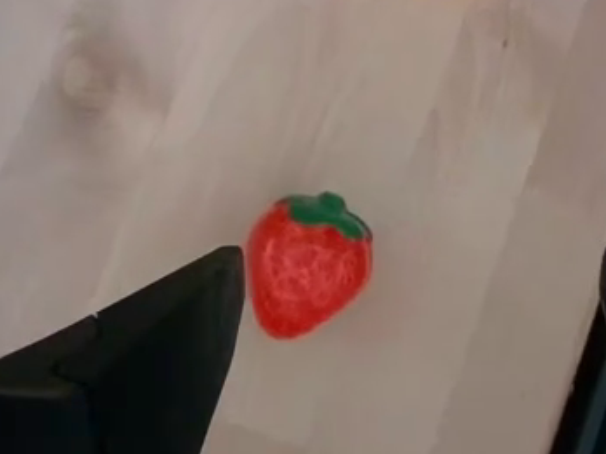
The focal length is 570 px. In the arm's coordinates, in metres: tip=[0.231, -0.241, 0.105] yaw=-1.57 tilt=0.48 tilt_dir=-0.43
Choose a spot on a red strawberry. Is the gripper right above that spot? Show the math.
Red strawberry: pixel (307, 265)
Spot straight below the gripper: (341, 252)
Gap right in the picture ≈ -0.011 m
Gap up in the picture ≈ -0.004 m
Picture right, in the arm's axes = (cos(yaw), sin(yaw)) = (cos(-1.57), sin(-1.57)) = (0.001, -1.000)
Picture up, in the arm's axes = (-sin(yaw), cos(yaw)) = (1.000, 0.001)
Move = gap right * picture right + gap up * picture up = -0.011 * (0.001, -1.000) + (-0.004) * (1.000, 0.001) = (-0.004, 0.011) m
Target = tip + move = (0.231, -0.241) + (-0.004, 0.011) = (0.227, -0.230) m
Length of the move = sqrt((-0.004)^2 + 0.011^2) = 0.012 m
Lined up (within 0.02 m)? 0.012 < 0.02, so yes
